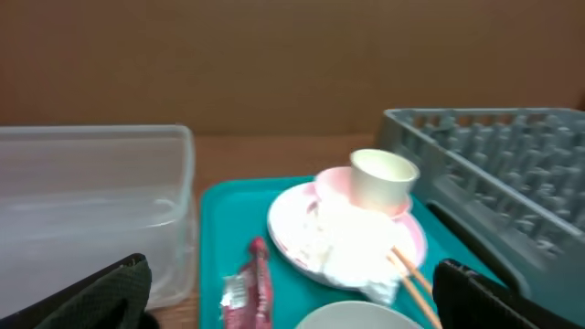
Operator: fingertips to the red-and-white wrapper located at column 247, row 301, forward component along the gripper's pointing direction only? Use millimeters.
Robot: 116
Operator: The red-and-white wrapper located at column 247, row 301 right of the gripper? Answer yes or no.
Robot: No.
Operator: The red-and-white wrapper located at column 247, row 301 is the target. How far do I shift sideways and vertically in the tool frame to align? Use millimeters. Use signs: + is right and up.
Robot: -42, -157
